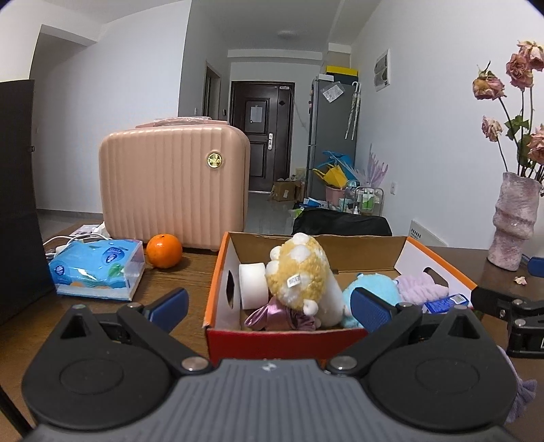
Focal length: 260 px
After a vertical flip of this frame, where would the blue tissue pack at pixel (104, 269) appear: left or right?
left
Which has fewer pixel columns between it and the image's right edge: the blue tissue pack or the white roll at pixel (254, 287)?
the white roll
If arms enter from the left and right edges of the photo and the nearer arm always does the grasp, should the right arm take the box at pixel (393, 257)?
yes
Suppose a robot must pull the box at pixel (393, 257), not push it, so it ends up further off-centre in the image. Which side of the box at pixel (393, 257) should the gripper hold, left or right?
right
